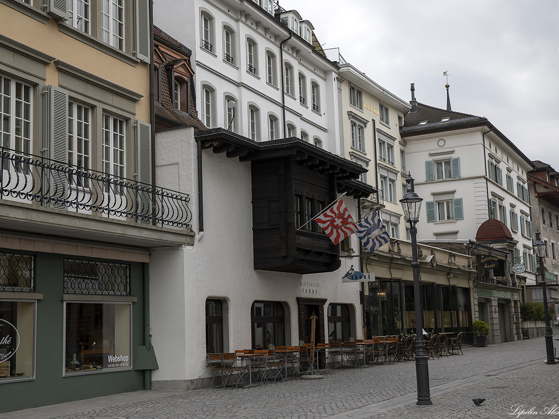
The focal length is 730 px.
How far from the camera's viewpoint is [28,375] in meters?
14.6

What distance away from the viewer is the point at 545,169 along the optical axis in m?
66.2

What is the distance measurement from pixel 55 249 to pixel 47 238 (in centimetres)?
36

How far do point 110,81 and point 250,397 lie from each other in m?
8.05

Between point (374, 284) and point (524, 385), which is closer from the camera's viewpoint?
point (524, 385)

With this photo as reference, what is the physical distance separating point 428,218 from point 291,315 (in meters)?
30.6

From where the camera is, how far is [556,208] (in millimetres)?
72030

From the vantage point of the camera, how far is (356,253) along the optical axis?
91.8 ft

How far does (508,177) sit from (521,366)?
118ft

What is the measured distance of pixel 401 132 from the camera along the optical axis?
1918 inches

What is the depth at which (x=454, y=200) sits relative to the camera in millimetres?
50905

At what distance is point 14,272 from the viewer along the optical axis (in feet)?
47.7

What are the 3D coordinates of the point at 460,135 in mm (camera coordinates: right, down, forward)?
(12680, -5195, 51129)

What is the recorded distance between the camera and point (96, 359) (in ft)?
54.4

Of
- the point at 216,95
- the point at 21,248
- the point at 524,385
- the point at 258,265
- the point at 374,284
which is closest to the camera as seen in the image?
the point at 21,248

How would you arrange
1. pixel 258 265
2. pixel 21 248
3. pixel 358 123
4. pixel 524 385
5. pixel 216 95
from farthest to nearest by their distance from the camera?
pixel 358 123 → pixel 216 95 → pixel 258 265 → pixel 524 385 → pixel 21 248

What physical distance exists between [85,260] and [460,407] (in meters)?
8.64

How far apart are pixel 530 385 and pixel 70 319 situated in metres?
10.7

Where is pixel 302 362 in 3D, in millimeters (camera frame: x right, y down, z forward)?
(689, 4673, 22245)

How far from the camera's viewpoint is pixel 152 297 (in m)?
18.3

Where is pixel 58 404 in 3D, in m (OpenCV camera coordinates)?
(-4.59, 4.05, 15.01)

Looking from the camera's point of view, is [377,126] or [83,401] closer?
[83,401]

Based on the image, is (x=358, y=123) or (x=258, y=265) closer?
(x=258, y=265)
